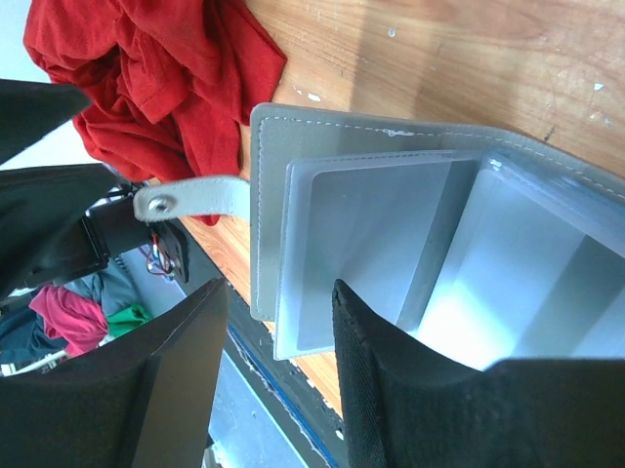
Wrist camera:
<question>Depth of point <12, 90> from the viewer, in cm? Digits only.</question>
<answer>17.6</answer>
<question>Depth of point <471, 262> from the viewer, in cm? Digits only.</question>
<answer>13.9</answer>
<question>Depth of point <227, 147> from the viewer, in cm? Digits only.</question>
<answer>27.0</answer>
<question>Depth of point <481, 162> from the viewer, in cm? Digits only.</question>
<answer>12.6</answer>
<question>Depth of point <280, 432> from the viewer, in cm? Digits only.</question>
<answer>41.5</answer>
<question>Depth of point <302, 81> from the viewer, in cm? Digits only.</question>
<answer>19.7</answer>
